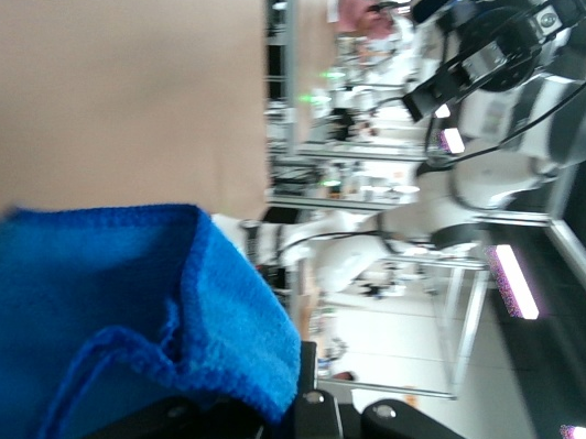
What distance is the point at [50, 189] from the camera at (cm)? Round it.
58 centimetres
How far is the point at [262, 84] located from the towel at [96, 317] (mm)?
1505 millimetres
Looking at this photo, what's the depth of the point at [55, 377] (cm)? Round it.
18 centimetres
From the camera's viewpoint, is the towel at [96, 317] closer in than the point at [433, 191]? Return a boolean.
true
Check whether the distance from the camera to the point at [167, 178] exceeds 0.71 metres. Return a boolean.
true
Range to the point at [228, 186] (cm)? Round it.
128 centimetres
